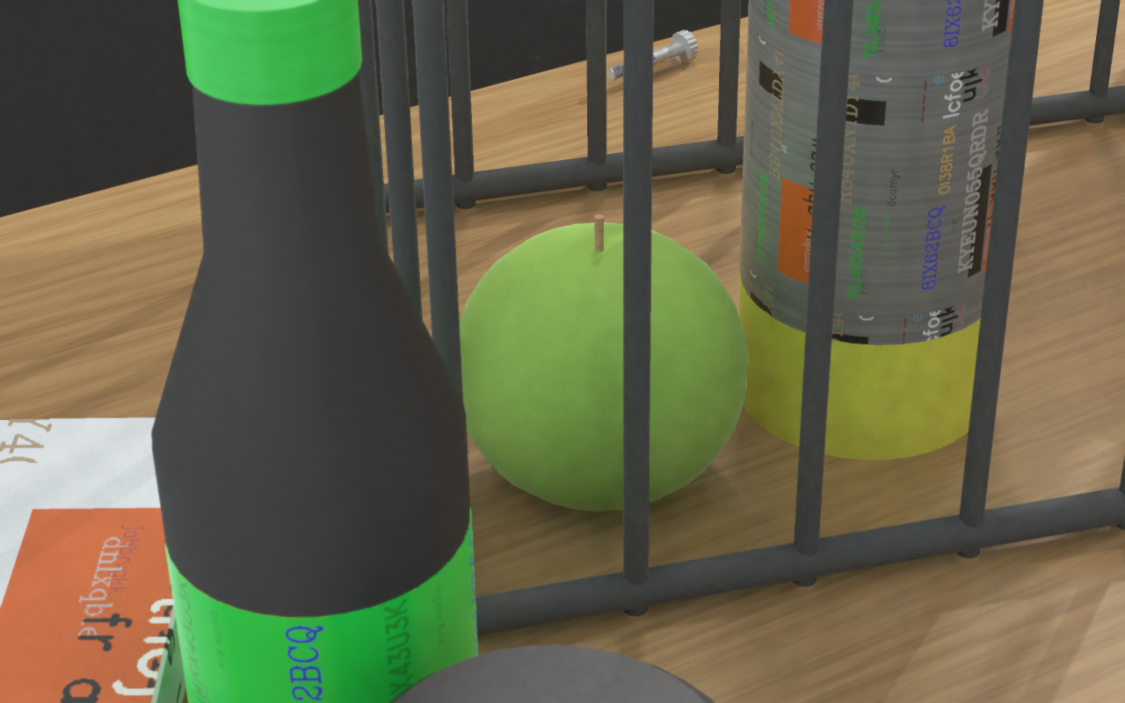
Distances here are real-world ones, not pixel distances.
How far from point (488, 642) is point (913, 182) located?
6.54 inches

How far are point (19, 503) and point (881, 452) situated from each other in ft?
0.829

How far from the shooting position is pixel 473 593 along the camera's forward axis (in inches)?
17.45

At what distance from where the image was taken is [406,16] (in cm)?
102.7

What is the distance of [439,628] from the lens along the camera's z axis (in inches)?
16.86

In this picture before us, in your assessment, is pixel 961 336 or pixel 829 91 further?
pixel 961 336

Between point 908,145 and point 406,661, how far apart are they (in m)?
0.229

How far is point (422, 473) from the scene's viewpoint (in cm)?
40.6

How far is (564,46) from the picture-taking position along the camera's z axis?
1.081 meters

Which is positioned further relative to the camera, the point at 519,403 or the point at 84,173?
the point at 84,173

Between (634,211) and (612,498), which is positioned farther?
(612,498)

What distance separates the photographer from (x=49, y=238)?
0.751 metres

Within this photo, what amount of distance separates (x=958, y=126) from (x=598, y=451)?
0.420ft

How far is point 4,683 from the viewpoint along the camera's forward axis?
45.9 centimetres

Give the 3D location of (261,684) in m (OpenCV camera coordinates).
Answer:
(-0.057, 0.064, 0.422)

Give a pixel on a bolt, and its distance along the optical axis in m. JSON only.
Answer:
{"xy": [677, 49], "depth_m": 0.848}

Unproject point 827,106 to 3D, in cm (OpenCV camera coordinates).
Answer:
(6.2, -5.7, 51.3)

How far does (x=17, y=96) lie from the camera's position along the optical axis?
94.8 cm
